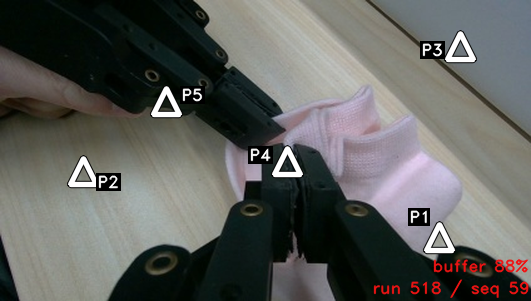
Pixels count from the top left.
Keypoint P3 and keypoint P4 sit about 138 millimetres from each other.
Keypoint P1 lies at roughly 131 millimetres from the camera.
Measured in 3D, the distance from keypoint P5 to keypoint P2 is 78 millimetres.
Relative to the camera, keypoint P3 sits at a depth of 159 millimetres.
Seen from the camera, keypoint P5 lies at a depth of 112 millimetres.
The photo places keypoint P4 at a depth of 100 millimetres.
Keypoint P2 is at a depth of 150 millimetres.
